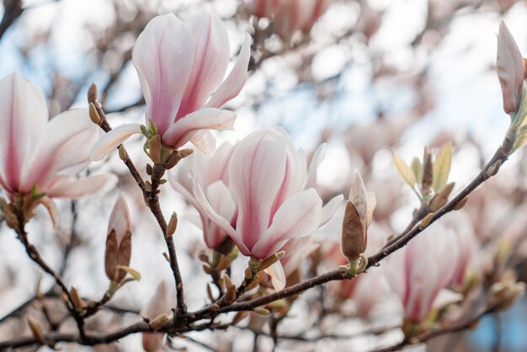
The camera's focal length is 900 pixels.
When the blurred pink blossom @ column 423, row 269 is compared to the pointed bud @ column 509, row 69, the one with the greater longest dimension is the blurred pink blossom.
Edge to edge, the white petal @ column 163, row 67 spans 0.033m.
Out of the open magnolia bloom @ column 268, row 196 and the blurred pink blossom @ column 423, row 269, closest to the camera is the open magnolia bloom.
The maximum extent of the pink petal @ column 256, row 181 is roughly 0.071m.
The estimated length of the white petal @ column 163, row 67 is 0.069m.
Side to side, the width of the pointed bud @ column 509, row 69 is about 0.016m.
